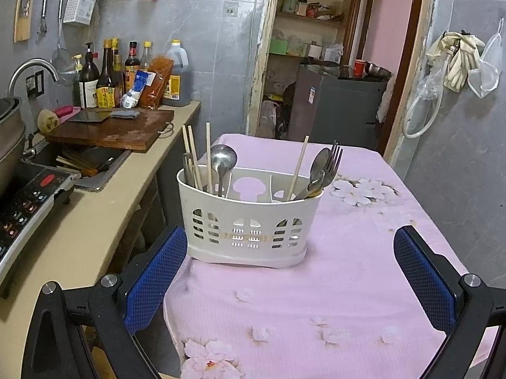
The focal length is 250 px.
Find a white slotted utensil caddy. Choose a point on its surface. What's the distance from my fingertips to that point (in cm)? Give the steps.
Where the fingertips would meet: pixel (290, 221), depth ≈ 13.1 cm
White slotted utensil caddy: pixel (250, 230), depth ≈ 30.5 cm
Ahead = object depth − fingertip depth = 30.5 − 13.1 = 17.4 cm
Right of the fingertips ≈ -5.1 cm
Down from the fingertips ≈ 6.0 cm
Distance = √(ahead² + right² + down²) = √(17.4² + (-5.1)² + 6.0²) = 19.1 cm
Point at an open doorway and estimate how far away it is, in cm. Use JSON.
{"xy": [335, 35], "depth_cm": 217.8}
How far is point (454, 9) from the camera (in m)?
0.854
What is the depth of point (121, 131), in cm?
55.9
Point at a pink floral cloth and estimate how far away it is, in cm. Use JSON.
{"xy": [335, 312], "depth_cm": 28.1}
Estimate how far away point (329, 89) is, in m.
1.397
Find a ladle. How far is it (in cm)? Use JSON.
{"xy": [222, 159], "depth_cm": 34.6}
